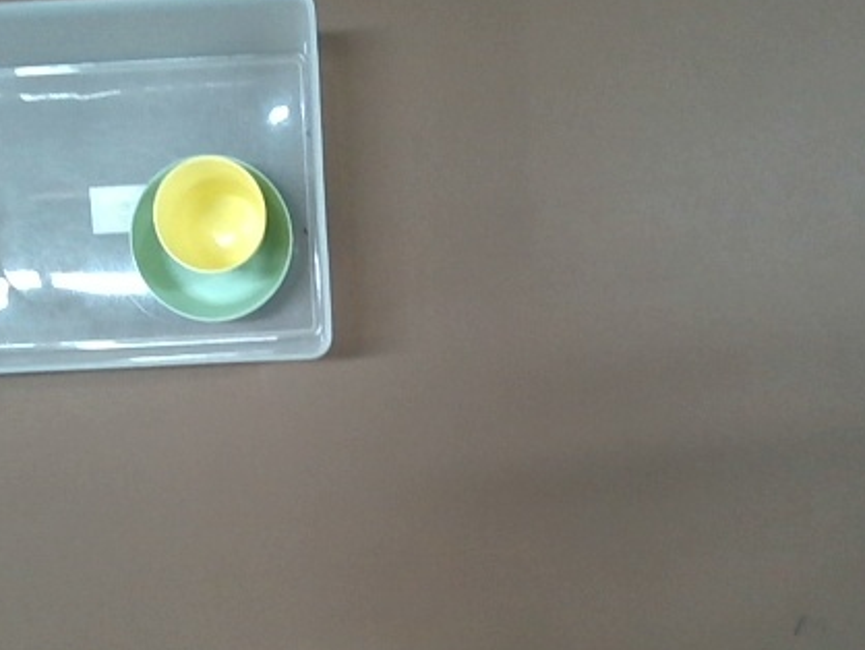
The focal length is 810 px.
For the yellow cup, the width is 0.077 m.
